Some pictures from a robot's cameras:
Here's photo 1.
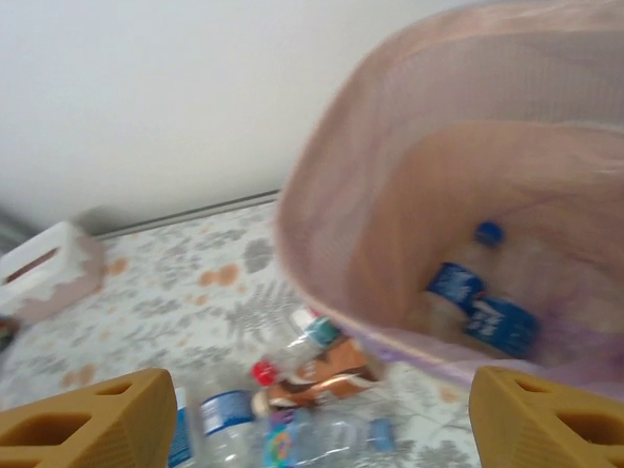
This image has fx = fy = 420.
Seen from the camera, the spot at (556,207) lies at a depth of 40.9 cm.
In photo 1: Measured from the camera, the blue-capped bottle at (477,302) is 42.8 cm away.
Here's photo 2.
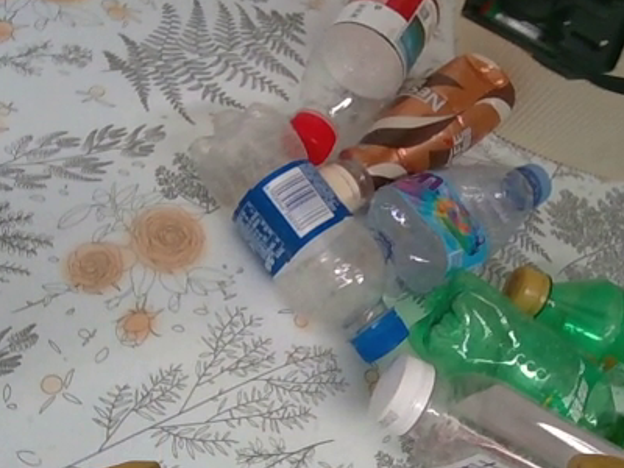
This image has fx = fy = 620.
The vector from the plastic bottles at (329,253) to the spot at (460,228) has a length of 8.9 cm.
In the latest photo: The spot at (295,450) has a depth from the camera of 31.8 cm.
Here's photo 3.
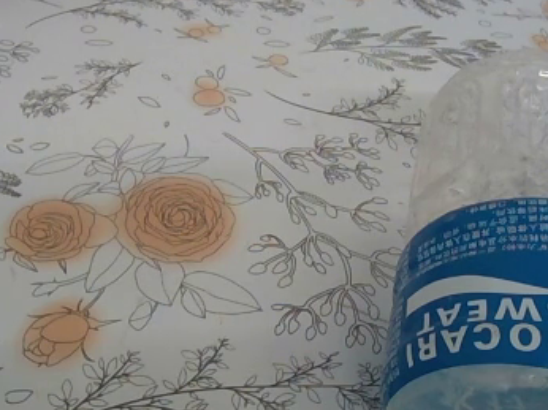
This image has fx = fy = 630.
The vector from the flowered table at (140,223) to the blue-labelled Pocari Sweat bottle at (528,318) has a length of 12.6 cm.
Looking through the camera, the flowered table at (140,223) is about 20.7 cm away.
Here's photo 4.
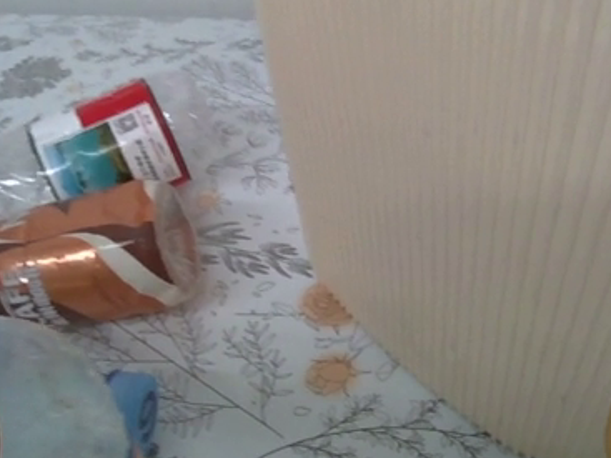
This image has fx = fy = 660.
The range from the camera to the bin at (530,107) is 14.8 cm.
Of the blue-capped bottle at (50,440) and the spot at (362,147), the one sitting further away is the spot at (362,147).
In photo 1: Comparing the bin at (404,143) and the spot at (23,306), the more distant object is the spot at (23,306).
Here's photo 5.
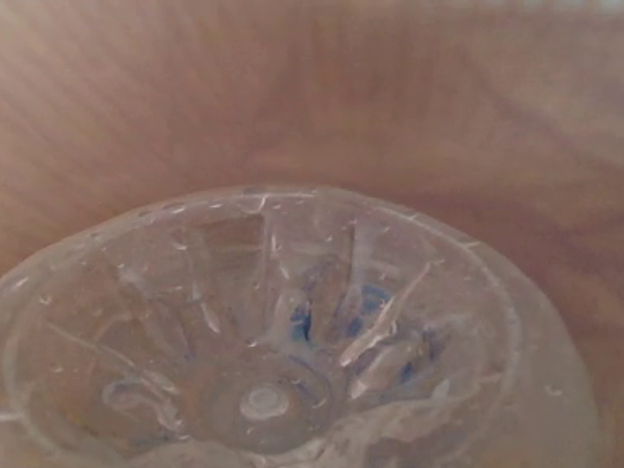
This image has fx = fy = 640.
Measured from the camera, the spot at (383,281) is 12.0 cm away.
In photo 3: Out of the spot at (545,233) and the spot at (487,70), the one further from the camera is the spot at (487,70).
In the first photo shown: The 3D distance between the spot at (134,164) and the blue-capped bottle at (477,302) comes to 60.7 cm.
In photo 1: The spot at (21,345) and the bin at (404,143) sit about 82.5 cm from each other.
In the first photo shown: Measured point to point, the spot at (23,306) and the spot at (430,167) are 75.9 cm apart.
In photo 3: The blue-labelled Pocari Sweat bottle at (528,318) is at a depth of 12.7 cm.
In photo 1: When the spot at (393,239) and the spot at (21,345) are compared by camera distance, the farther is the spot at (21,345).
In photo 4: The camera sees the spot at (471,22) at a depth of 14.6 cm.
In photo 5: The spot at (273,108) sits 14.6 cm from the camera.
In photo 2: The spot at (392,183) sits 37.6 cm from the camera.
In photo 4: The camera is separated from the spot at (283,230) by 35.6 cm.
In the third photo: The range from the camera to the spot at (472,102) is 18.9 cm.
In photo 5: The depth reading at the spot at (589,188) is 15.4 cm.
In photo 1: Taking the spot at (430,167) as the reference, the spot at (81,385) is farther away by 27.9 cm.
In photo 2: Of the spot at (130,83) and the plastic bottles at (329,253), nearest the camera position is the plastic bottles at (329,253).
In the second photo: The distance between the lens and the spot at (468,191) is 38.6 cm.
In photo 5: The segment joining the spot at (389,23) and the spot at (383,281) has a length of 4.5 cm.
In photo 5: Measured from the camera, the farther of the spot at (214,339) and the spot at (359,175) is the spot at (359,175).
